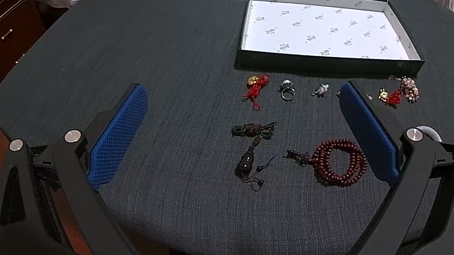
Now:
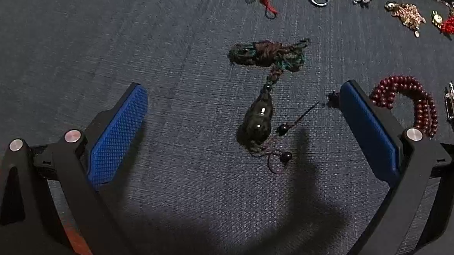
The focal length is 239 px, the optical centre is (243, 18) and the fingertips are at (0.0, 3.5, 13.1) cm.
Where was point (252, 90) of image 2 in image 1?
[243, 149]
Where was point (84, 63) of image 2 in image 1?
[147, 134]
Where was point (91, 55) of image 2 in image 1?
[151, 131]
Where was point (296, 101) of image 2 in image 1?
[268, 154]
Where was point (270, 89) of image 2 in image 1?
[253, 148]
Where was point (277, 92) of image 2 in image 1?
[257, 150]
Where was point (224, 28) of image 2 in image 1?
[229, 117]
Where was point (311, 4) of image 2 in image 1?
[282, 99]
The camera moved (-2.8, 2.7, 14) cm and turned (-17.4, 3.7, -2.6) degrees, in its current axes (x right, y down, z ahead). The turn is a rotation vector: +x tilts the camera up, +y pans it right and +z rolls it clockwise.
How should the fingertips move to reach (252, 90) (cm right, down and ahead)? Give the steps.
In image 1: (243, 149)
Lens distortion: large, but it has little effect on this depth
With the camera's turn undone = (243, 149) rotated by (17.4, -3.7, 2.6) degrees = (224, 66)
Shift in x = 224 - 252 = -28 px
Pixels from centre = 224 - 243 = -19 px
Depth = (focal length * move right - pixels from centre * move ahead) / shift = (239 * (-2.8) - (-19) * 14) / (-28) = (-669.2 - (-266)) / (-28) = -403.2 / (-28) = 14.4 cm
Right of the camera ~ 0.5 cm
Down from the camera ~ 4.5 cm
From the fingertips = (right, down, depth) - fingertips = (0.5, 4.5, 14.4) - (0.0, 3.5, 13.1) = (0.5, 1.0, 1.3) cm
Between the fingers? maybe
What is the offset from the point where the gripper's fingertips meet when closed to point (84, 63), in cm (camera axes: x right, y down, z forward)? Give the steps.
In image 1: (147, 134)
Lens distortion: too large to triangulate
Depth by eye ~ 14.3 cm
Right of the camera ~ -11.6 cm
Down from the camera ~ 3.2 cm
From the fingertips = (right, down, depth) - fingertips = (-11.6, 3.2, 14.3) - (0.0, 3.5, 13.1) = (-11.6, -0.3, 1.2) cm
Between the fingers? no
